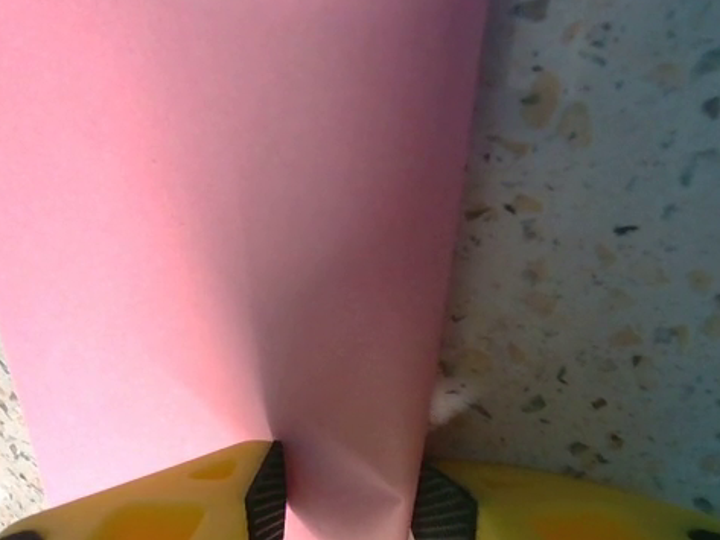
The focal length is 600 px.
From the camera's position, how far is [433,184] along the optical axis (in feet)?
0.216

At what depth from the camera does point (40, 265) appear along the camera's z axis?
4.08 inches

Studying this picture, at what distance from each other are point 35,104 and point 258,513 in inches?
2.61

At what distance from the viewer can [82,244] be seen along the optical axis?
0.096 meters

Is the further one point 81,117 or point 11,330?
point 11,330

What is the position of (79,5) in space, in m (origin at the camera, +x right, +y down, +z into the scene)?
(-0.036, -0.034, 0.075)

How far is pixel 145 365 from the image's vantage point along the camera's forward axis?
4.10 inches

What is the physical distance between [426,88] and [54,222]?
68mm

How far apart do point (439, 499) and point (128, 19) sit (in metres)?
0.075

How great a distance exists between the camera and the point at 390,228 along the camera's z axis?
0.232 feet

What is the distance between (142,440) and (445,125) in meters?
0.089

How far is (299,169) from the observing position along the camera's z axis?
0.237ft

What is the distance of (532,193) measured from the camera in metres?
0.063

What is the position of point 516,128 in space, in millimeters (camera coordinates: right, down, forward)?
(16, -15, 61)

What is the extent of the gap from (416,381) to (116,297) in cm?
5.3

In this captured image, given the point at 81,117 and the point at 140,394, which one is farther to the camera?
the point at 140,394

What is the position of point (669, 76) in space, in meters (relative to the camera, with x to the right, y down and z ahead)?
(0.028, -0.017, 0.053)

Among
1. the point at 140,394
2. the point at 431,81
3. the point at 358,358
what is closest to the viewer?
the point at 431,81

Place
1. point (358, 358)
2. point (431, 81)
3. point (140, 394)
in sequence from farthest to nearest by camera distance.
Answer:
point (140, 394) → point (358, 358) → point (431, 81)

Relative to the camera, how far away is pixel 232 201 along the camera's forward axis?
0.259 feet

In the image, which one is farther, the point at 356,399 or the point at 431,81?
the point at 356,399

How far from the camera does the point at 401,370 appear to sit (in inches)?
3.15

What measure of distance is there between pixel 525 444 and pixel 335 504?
0.118 ft
